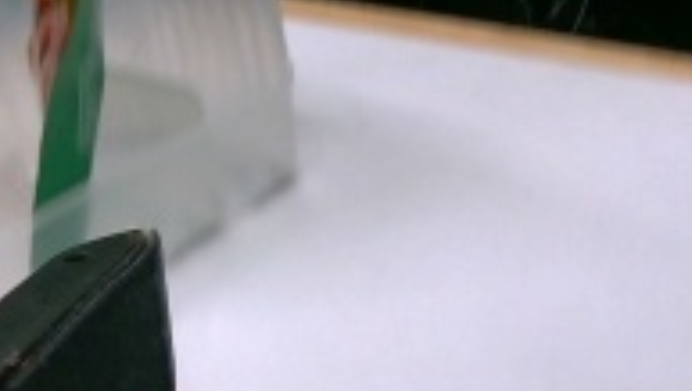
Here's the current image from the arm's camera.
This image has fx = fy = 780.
Which would the camera see as farther away: the surface at (389, 199) or the surface at (263, 389)?
The surface at (389, 199) is the farther one.
How far back from the lens is the surface at (622, 109)?
Roughly 39.9 centimeters.
Is the surface at (371, 295) or the surface at (371, 59) the nearer one?
Pretty sure it's the surface at (371, 295).
Estimate the camera's range to the surface at (227, 152).
Looks like 33.8 centimeters.
If you stretched a string from the surface at (514, 199) straight to the surface at (389, 199), how long would it be?
My estimate is 5.6 centimeters.
